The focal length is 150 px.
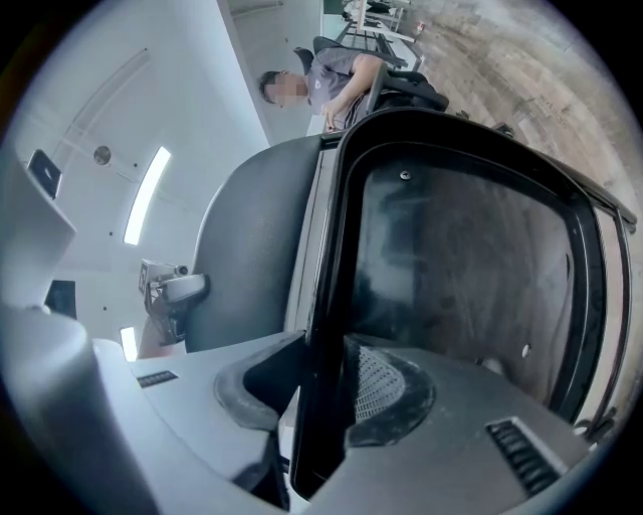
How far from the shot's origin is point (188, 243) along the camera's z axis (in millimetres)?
2515

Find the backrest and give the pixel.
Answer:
(250, 251)

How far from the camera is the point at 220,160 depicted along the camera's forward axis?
275.0 cm

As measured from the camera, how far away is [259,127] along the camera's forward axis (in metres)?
2.039

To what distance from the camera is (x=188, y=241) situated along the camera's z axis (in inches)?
98.74

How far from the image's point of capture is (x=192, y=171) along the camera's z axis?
2.145 metres
